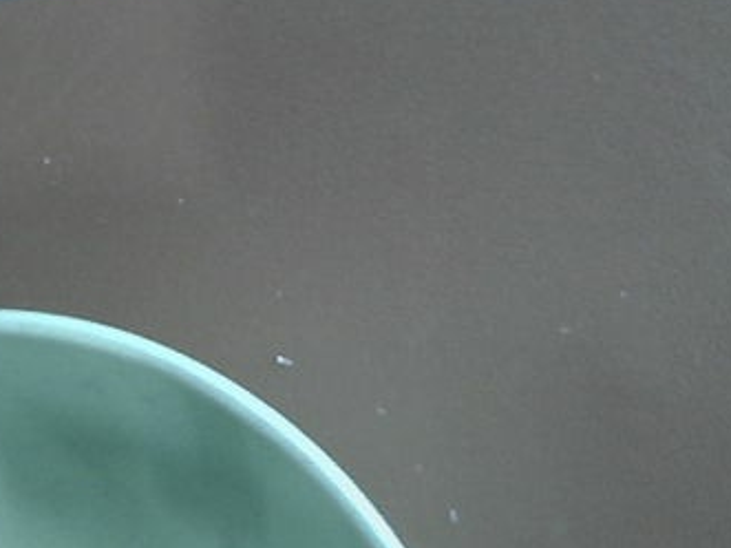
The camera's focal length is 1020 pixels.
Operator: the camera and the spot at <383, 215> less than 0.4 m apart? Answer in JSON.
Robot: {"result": true}
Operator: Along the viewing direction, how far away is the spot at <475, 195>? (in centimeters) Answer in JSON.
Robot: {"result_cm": 18.1}
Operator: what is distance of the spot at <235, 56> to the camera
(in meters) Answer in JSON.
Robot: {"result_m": 0.188}
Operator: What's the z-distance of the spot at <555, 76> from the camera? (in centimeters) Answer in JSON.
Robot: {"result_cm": 18.0}
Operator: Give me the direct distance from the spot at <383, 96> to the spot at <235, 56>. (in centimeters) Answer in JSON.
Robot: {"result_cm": 2.9}
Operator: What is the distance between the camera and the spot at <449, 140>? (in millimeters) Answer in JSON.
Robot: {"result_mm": 182}
